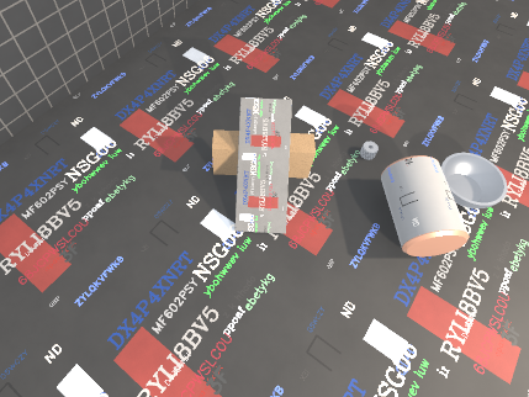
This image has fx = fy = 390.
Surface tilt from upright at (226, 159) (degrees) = 0
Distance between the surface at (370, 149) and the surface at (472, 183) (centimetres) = 14.9
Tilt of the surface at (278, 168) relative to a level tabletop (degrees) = 35
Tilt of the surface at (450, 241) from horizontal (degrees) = 89
